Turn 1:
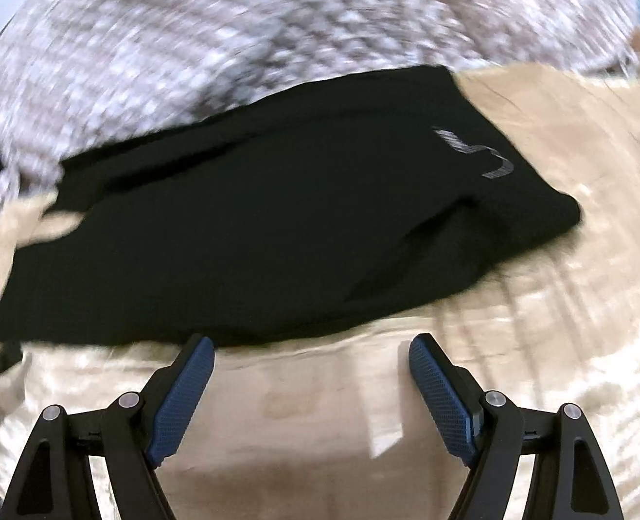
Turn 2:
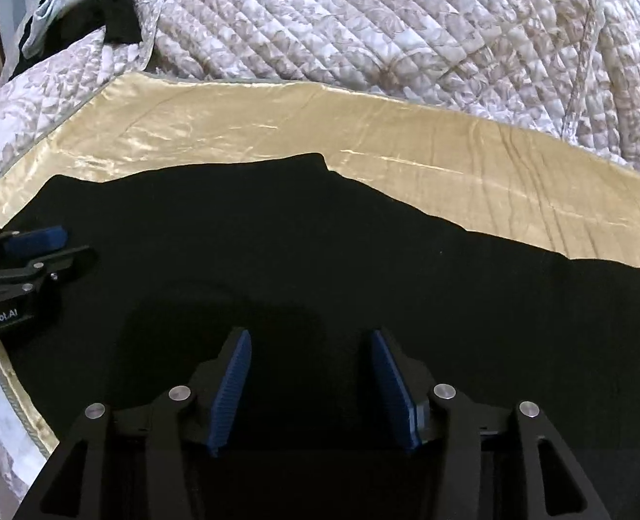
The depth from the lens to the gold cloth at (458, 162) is 23.2 cm.
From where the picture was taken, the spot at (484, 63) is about 30.3 cm away.
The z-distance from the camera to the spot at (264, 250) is 15.3 cm.
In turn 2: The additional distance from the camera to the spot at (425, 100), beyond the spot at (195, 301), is 24.1 cm.
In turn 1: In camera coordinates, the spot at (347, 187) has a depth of 18.5 cm.
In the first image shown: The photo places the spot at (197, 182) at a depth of 24.3 cm.
